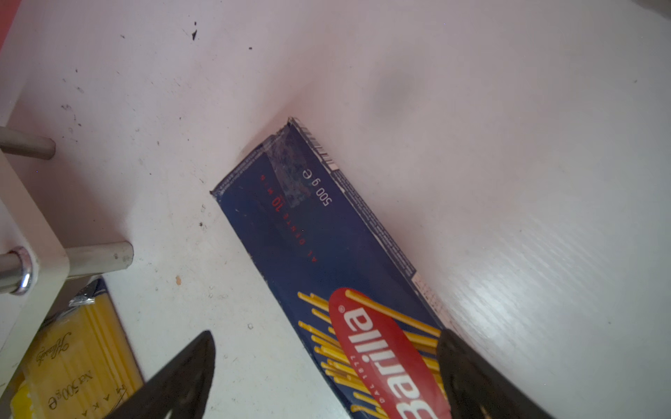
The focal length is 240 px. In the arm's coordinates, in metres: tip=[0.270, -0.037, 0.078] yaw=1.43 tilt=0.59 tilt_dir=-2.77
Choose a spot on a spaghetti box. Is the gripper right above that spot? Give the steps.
Spaghetti box: pixel (360, 306)
Going straight down, the gripper lands at: (336, 314)
Offset right in the image ≈ 0.012 m
Offset up in the image ≈ 0.006 m
Image right, in the arm's axes = (cos(yaw), sin(yaw)) = (cos(1.43), sin(1.43)) = (0.140, 0.990)
Image up, in the arm's axes = (-sin(yaw), cos(yaw)) = (-0.990, 0.140)
Move = offset right × image right + offset up × image up = 0.012 × (0.140, 0.990) + 0.006 × (-0.990, 0.140) = (-0.004, 0.013) m
Goal = tip + move = (0.270, -0.037) + (-0.004, 0.013) = (0.266, -0.024) m
Distance to move = √((-0.004)² + 0.013²) = 0.014 m
Lined up (within 0.02 m)? 0.014 < 0.02, so yes
